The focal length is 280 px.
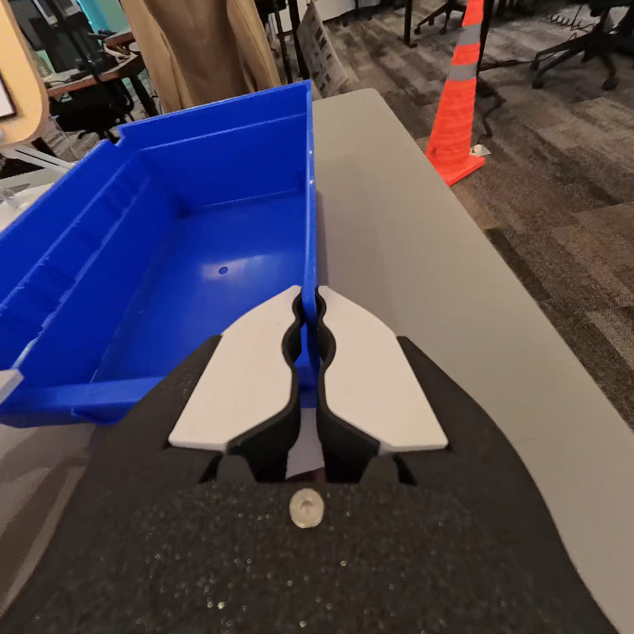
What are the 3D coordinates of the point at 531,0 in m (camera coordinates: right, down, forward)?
(2.485, -3.684, 3.259)

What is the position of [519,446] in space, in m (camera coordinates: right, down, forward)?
(0.107, 0.068, 0.155)

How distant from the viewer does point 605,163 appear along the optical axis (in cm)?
139.2

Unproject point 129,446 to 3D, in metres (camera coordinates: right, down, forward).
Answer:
(-0.041, 0.028, 0.062)

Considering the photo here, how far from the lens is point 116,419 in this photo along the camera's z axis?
0.162 m

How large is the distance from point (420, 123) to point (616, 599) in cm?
246.5

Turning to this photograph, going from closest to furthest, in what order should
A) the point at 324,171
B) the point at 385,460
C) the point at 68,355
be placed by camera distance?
1. the point at 385,460
2. the point at 68,355
3. the point at 324,171

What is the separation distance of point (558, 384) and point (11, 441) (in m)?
0.371

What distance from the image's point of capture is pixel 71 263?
0.727ft

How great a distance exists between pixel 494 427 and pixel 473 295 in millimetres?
169

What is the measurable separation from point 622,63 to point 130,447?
339.8 centimetres

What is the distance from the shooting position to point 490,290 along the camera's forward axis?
0.215 meters

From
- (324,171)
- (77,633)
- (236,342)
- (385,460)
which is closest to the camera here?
(77,633)

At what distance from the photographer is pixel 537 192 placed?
4.429ft

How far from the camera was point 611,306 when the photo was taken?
962 mm

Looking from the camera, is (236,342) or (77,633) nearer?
(77,633)

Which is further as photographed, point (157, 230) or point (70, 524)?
point (157, 230)

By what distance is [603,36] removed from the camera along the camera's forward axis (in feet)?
6.131

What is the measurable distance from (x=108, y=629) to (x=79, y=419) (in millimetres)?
165

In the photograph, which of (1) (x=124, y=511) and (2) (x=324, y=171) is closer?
(1) (x=124, y=511)

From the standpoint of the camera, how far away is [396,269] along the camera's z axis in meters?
0.244

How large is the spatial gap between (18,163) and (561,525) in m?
3.460

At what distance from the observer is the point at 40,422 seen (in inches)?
6.53
